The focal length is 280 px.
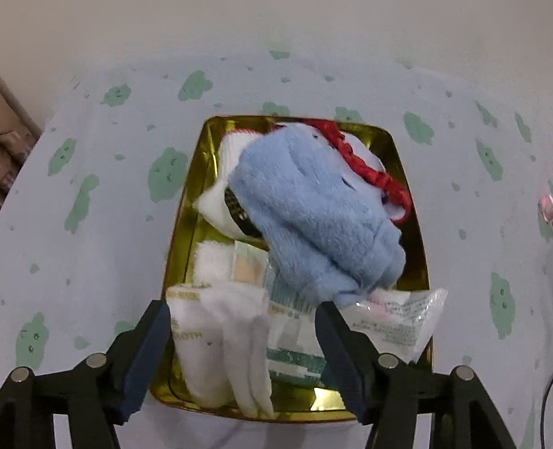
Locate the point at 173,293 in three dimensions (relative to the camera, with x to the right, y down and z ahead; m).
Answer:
(-0.057, 0.039, 0.147)

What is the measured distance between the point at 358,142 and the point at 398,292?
135 millimetres

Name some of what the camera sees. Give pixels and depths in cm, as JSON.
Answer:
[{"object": "white cloth", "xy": [221, 343], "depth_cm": 13.8}, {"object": "red scrunchie", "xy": [365, 167], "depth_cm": 20.5}, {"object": "gold tin", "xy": [181, 261], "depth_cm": 18.6}, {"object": "blue fluffy towel", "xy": [315, 215], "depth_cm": 13.9}]

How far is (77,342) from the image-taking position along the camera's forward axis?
17.7 cm

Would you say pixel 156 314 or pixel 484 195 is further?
pixel 484 195

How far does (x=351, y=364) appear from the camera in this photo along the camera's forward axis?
7.7 centimetres

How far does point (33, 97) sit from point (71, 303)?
0.547 meters

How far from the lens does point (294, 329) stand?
15.6 cm

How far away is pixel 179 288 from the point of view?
148 mm

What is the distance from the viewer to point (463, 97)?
1.177 ft

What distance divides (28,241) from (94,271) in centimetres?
11.4

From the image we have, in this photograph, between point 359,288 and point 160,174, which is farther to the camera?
point 160,174

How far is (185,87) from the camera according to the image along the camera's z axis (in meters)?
0.344

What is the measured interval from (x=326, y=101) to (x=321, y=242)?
259 millimetres

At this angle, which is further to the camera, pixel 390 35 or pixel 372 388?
pixel 390 35

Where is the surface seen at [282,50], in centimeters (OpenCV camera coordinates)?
(1.7, -27.1, 38.1)

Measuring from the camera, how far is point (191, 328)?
14.3 cm

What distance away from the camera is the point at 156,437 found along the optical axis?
0.148 meters
